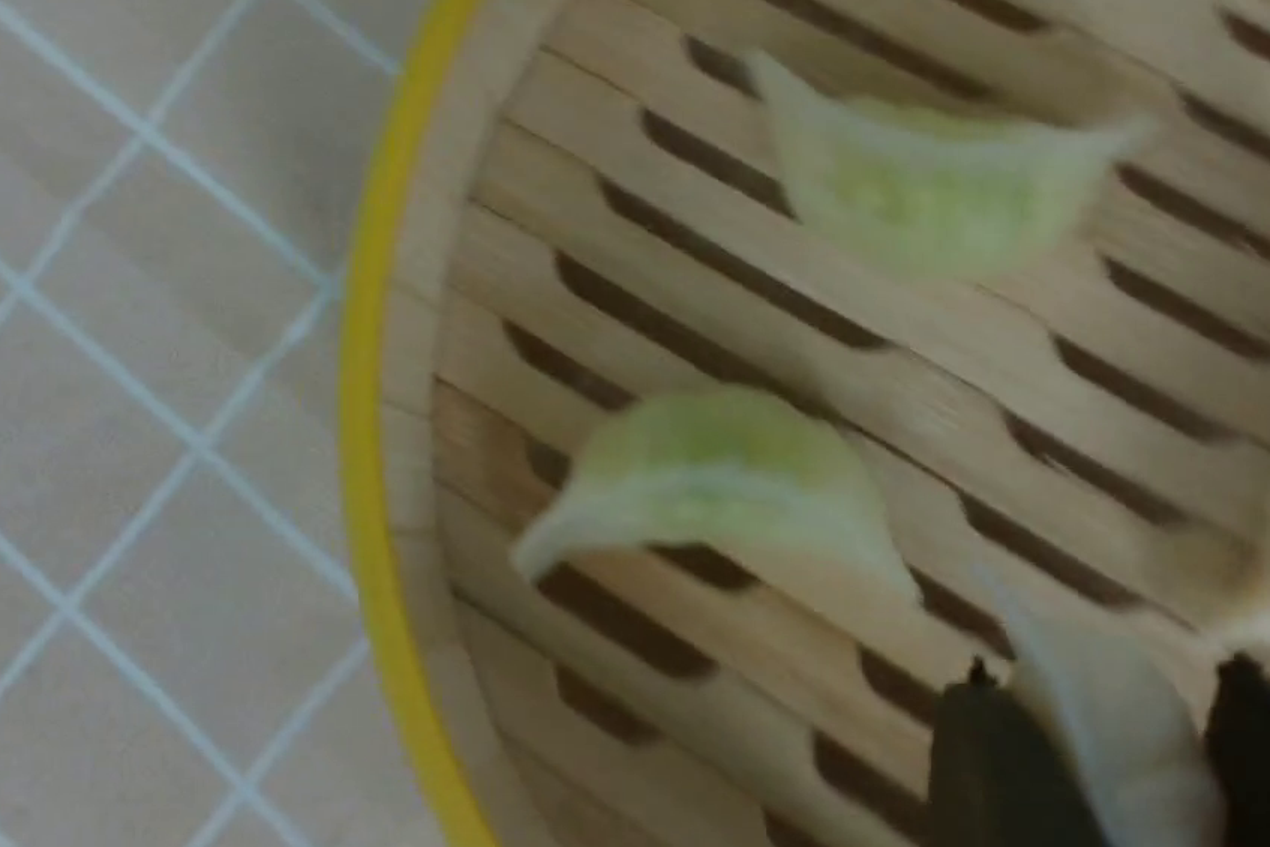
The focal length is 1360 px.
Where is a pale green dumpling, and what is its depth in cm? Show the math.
Pixel: (946, 194)
Edges: (918, 276), (945, 113)
Apparent size = √((945 - 918)² + (276 - 113)²) = 165 px
True size ≈ 2.5 cm
Depth = focal length · true size / apparent size = 1360 · 2.5 / 165 = 20.6 cm
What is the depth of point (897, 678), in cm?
20.0
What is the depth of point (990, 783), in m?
0.10
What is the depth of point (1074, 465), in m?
0.20
